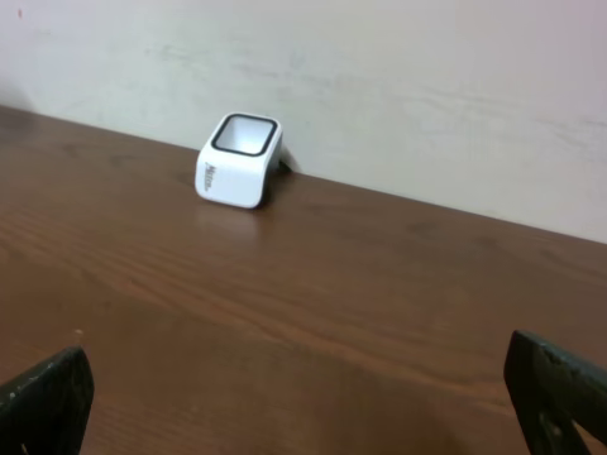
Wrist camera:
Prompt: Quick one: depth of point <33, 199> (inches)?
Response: 18.5in

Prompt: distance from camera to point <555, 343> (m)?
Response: 0.373m

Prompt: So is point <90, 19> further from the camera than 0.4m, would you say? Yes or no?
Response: yes

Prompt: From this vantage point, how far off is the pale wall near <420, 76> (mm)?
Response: 531mm

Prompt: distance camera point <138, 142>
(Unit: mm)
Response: 666mm

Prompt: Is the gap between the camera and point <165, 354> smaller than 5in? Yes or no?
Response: no

